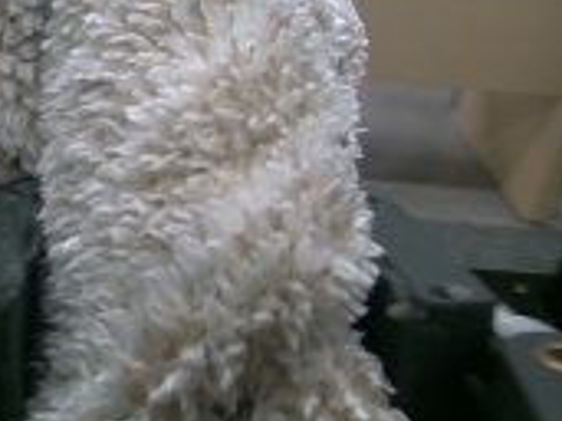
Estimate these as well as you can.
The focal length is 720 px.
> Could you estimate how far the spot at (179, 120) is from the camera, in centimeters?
8.1 centimeters.
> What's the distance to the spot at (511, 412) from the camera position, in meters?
0.073 meters.
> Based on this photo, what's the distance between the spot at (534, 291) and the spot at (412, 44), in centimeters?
59.6 centimeters.
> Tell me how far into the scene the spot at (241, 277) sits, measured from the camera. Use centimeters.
7.6 centimeters.
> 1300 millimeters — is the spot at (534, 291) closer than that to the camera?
No.
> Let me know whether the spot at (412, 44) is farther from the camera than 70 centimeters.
Yes.
